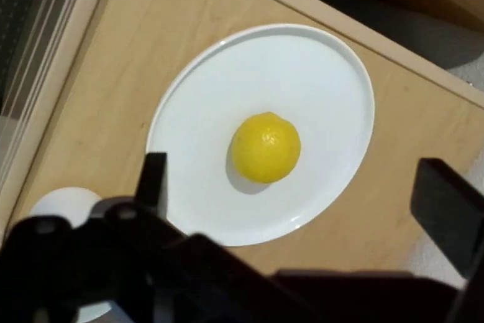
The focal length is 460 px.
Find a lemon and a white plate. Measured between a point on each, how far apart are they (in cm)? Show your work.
Lemon: at (267, 145), depth ~ 43.8 cm
White plate: at (281, 70), depth ~ 46.1 cm
Gap across the image ~ 7.7 cm
Depth gap = 46.1 - 43.8 = 2.3 cm
Total distance = sqrt(gap across the image**2 + depth gap**2) = sqrt(7.7**2 + 2.3**2) = 8.0 cm
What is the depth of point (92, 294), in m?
0.114
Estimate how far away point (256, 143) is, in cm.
44.1
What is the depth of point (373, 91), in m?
0.522
